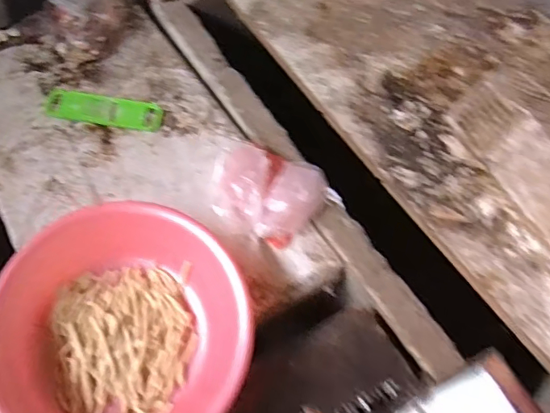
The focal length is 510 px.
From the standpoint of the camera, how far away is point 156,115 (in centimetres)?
117.8

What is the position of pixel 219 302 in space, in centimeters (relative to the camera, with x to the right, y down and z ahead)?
(-10.0, 16.3, 89.9)

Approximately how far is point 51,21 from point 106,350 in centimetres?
85.2

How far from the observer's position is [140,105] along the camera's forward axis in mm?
1184

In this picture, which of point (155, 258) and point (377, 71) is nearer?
point (155, 258)

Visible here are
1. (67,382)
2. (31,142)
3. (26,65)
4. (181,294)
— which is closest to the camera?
(67,382)

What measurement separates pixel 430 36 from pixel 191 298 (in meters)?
0.968

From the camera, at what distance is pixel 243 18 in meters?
1.313

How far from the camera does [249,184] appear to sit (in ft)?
3.425

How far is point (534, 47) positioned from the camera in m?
1.412

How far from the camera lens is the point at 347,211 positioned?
1.110 metres

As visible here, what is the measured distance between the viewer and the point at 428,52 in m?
1.372

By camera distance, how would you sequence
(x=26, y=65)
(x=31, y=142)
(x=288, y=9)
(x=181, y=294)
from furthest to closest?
(x=288, y=9) → (x=26, y=65) → (x=31, y=142) → (x=181, y=294)

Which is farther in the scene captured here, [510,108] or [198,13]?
[198,13]

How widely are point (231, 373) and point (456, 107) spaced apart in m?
0.828

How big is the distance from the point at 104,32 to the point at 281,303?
0.770 meters

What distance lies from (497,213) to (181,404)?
2.448 feet

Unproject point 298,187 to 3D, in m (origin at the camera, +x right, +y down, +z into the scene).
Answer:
(0.043, -0.042, 1.062)

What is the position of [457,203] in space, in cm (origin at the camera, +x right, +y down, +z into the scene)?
(37.6, -1.2, 114.9)

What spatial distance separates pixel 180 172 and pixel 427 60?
2.352ft

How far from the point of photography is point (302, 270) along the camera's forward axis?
102.9 centimetres

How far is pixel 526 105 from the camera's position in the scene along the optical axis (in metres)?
1.116

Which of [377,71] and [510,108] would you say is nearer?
[510,108]
